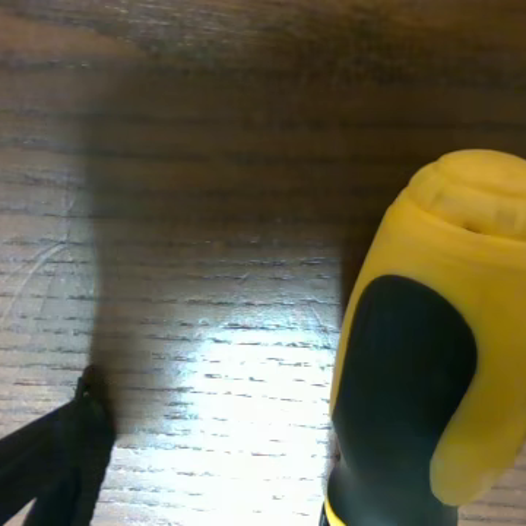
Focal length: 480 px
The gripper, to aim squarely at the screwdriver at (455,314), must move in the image up.
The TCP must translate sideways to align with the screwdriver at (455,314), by 0.016 m to the right.
